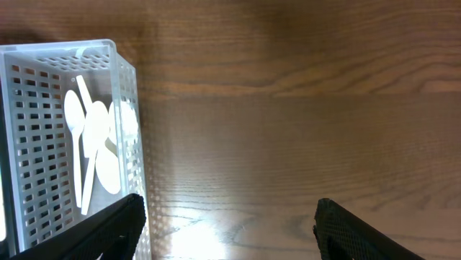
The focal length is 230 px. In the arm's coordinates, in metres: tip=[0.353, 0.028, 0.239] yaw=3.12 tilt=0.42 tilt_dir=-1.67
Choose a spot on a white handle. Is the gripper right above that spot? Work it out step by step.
White handle: at (77, 172)
Where the gripper would land: (223, 151)
Gap right in the picture ~ -0.208 m
Gap up in the picture ~ -0.030 m
Picture right, in the arm's axes = (cos(yaw), sin(yaw)) = (cos(3.12), sin(3.12)) = (-1.000, 0.022)
Picture up, in the arm's axes = (-sin(yaw), cos(yaw)) = (-0.022, -1.000)
Move = gap right * picture right + gap up * picture up = -0.208 * (-1.000, 0.022) + (-0.030) * (-0.022, -1.000) = (0.209, 0.025) m
New position = tip + move = (0.353, 0.028) + (0.209, 0.025) = (0.562, 0.053) m
Distance to move = sqrt(0.209**2 + 0.025**2) = 0.210 m
Lined up (within 0.02 m)? 0.210 >= 0.02, so no
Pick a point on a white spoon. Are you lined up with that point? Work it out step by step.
White spoon: at (74, 115)
Where the gripper would land: (223, 151)
Gap right in the picture ~ -0.207 m
Gap up in the picture ~ 0.052 m
Picture right, in the arm's axes = (cos(yaw), sin(yaw)) = (cos(3.12), sin(3.12)) = (-1.000, 0.022)
Picture up, in the arm's axes = (-sin(yaw), cos(yaw)) = (-0.022, -1.000)
Move = gap right * picture right + gap up * picture up = -0.207 * (-1.000, 0.022) + 0.052 * (-0.022, -1.000) = (0.206, -0.057) m
New position = tip + move = (0.353, 0.028) + (0.206, -0.057) = (0.559, -0.029) m
Distance to move = sqrt(0.206**2 + (-0.057)**2) = 0.214 m
Lined up (within 0.02 m)? 0.214 >= 0.02, so no
